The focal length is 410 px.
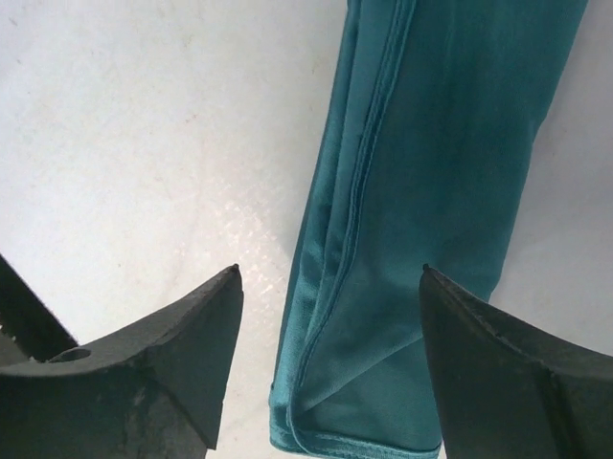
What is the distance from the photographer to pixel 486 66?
146mm

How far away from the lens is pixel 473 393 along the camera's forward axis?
90 mm

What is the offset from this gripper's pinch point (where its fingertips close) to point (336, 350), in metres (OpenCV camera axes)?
(0.004, 0.033, 0.019)

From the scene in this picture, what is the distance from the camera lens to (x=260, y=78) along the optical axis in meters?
0.167

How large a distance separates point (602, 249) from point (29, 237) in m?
0.253

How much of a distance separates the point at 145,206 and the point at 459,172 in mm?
135

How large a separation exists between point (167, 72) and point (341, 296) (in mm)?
117

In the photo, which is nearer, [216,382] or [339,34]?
[216,382]

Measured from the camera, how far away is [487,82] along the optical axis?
0.148 metres

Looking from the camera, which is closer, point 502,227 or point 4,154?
point 502,227

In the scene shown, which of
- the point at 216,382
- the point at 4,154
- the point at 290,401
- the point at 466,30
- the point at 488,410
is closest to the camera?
the point at 488,410

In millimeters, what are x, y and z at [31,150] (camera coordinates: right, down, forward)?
(-124, -36, 193)

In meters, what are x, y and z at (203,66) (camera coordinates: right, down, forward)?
(-0.041, -0.066, 0.170)

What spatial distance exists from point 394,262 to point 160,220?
0.104 metres

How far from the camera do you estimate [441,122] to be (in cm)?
15.3

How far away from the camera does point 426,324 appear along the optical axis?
134 mm

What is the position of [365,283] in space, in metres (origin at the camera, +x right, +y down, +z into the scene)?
(0.024, 0.022, 0.165)

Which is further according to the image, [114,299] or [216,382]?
[114,299]

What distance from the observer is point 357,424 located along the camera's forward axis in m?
0.177

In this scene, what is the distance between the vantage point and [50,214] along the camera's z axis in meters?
0.199

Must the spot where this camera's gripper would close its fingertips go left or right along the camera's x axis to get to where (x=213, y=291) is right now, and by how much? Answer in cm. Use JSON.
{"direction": "left", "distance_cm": 3.5}

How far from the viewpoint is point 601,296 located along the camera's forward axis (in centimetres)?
15.8

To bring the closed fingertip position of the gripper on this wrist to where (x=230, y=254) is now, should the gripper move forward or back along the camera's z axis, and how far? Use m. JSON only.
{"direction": "forward", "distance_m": 0.037}

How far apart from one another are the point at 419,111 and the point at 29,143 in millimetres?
172

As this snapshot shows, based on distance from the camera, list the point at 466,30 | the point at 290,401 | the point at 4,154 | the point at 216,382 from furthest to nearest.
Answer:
1. the point at 4,154
2. the point at 290,401
3. the point at 466,30
4. the point at 216,382

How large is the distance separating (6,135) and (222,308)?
0.147 meters

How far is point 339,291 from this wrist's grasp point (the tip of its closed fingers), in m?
0.016
